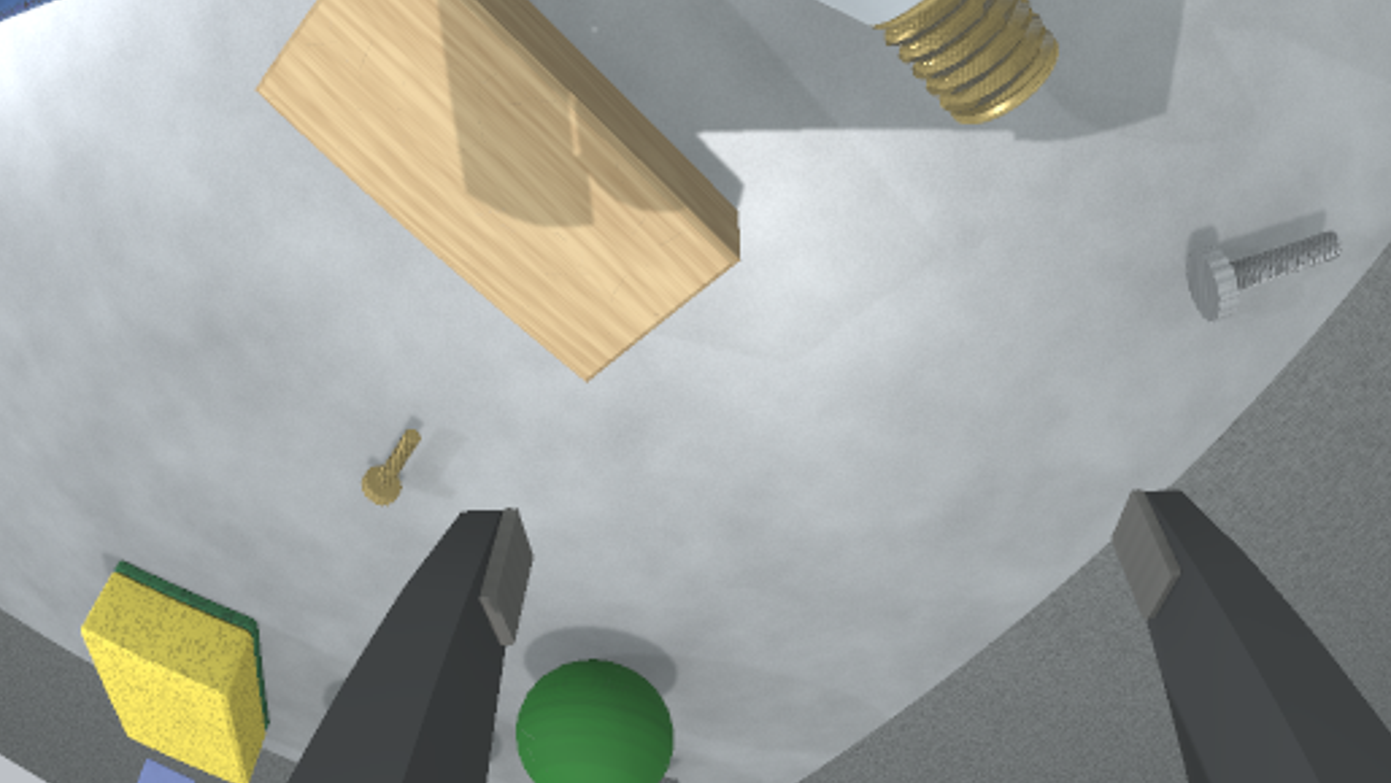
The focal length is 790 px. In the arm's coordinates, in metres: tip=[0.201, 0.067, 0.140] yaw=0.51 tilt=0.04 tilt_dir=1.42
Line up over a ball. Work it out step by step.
Ball: pixel (595, 735)
Where the gripper would land: (784, 215)
Error right in the picture ≈ -0.062 m
Error up in the picture ≈ -0.158 m
Picture right, in the arm's axes = (cos(yaw), sin(yaw)) = (cos(0.51), sin(0.51)) = (0.873, 0.488)
Picture up, in the arm's axes = (-sin(yaw), cos(yaw)) = (-0.488, 0.873)
Move = error right × picture right + error up × picture up = -0.062 × (0.873, 0.488) + (-0.158) × (-0.488, 0.873) = (0.023, -0.168) m
Target = tip + move = (0.201, 0.067) + (0.023, -0.168) = (0.224, -0.101) m
Distance to move = √(0.023² + (-0.168)²) = 0.170 m
Lined up already (within 0.02 m)? 0.170 ≥ 0.02, so no
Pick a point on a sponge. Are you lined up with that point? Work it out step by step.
Sponge: pixel (179, 670)
Where the gripper would land: (784, 215)
Error right in the picture ≈ -0.230 m
Error up in the picture ≈ -0.155 m
Picture right, in the arm's axes = (cos(yaw), sin(yaw)) = (cos(0.51), sin(0.51)) = (0.873, 0.488)
Picture up, in the arm's axes = (-sin(yaw), cos(yaw)) = (-0.488, 0.873)
Move = error right × picture right + error up × picture up = -0.230 × (0.873, 0.488) + (-0.155) × (-0.488, 0.873) = (-0.125, -0.248) m
Target = tip + move = (0.201, 0.067) + (-0.125, -0.248) = (0.076, -0.181) m
Distance to move = √((-0.125)² + (-0.248)²) = 0.278 m
Lined up (within 0.02 m)? 0.278 ≥ 0.02, so no
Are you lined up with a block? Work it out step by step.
Block: pixel (501, 144)
Where the gripper would land: (784, 215)
Error right in the picture ≈ -0.055 m
Error up in the picture ≈ 0.029 m
Picture right, in the arm's axes = (cos(yaw), sin(yaw)) = (cos(0.51), sin(0.51)) = (0.873, 0.488)
Picture up, in the arm's axes = (-sin(yaw), cos(yaw)) = (-0.488, 0.873)
Move = error right × picture right + error up × picture up = -0.055 × (0.873, 0.488) + 0.029 × (-0.488, 0.873) = (-0.062, -0.002) m
Target = tip + move = (0.201, 0.067) + (-0.062, -0.002) = (0.139, 0.065) m
Distance to move = √((-0.062)² + (-0.002)²) = 0.062 m
Lined up (within 0.02 m)? 0.062 ≥ 0.02, so no
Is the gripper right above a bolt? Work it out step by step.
Bolt: pixel (1224, 282)
Where the gripper would land: (784, 215)
Error right in the picture ≈ 0.108 m
Error up in the picture ≈ -0.009 m
Picture right, in the arm's axes = (cos(yaw), sin(yaw)) = (cos(0.51), sin(0.51)) = (0.873, 0.488)
Picture up, in the arm's axes = (-sin(yaw), cos(yaw)) = (-0.488, 0.873)
Move = error right × picture right + error up × picture up = 0.108 × (0.873, 0.488) + (-0.009) × (-0.488, 0.873) = (0.099, 0.045) m
Target = tip + move = (0.201, 0.067) + (0.099, 0.045) = (0.300, 0.112) m
Distance to move = √(0.099² + 0.045²) = 0.109 m
Lined up (within 0.02 m)? 0.109 ≥ 0.02, so no
